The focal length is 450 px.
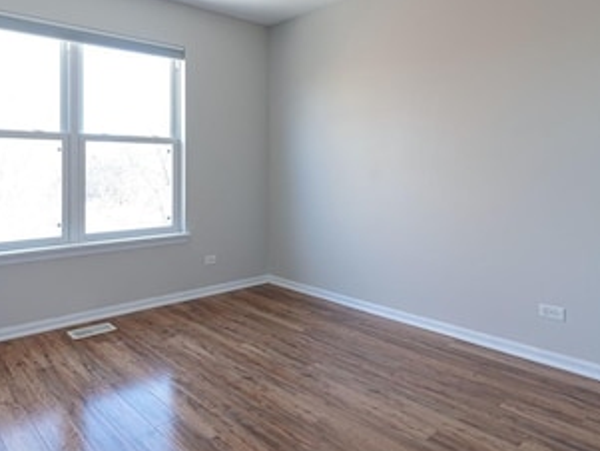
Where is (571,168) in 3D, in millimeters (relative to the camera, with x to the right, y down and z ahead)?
(1628, -387, 3091)

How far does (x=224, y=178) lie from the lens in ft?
14.8

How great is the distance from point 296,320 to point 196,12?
2.97m

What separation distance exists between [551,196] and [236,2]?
9.79ft

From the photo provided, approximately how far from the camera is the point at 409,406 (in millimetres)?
2660

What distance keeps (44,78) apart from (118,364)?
220cm

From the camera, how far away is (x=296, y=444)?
222cm

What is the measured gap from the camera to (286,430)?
2321mm

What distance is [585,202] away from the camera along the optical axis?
10.1ft

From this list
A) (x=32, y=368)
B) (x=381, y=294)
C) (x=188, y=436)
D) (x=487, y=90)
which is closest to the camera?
(x=188, y=436)

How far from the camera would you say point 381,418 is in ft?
8.26

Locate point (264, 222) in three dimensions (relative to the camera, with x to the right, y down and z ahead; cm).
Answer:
(-46, -7, 498)

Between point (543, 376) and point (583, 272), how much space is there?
679 millimetres

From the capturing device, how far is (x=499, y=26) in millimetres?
3243

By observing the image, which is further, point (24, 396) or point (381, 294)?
point (381, 294)

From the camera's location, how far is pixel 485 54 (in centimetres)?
333

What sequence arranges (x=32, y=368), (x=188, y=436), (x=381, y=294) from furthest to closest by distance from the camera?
1. (x=381, y=294)
2. (x=32, y=368)
3. (x=188, y=436)

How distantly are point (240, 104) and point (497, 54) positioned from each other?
7.79 feet

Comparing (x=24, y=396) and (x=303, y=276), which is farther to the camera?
(x=303, y=276)

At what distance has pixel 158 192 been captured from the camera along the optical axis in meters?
4.05

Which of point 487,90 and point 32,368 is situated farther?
point 487,90

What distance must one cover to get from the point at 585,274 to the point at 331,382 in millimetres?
1687

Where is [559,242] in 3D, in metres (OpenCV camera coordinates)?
(1.58, 0.07, 3.19)
